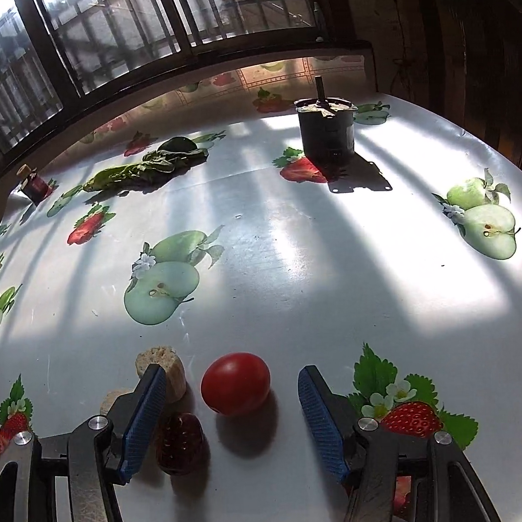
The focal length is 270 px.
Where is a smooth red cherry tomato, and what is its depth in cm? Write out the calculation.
Position in the image: (235, 383)
Endpoints: (201, 383), (269, 383)
Size in pixels = 269 - 201 = 68 px
True size ≈ 3.0 cm
Distance from the camera = focal length · true size / size in pixels = 270 · 3.0 / 68 = 11.9 cm
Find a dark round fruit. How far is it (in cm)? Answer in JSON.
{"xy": [181, 441], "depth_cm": 10.8}
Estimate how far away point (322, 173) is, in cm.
23.0
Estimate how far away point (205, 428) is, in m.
0.126
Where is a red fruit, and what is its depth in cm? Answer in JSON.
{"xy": [416, 419], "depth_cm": 9.7}
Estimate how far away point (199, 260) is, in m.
0.199
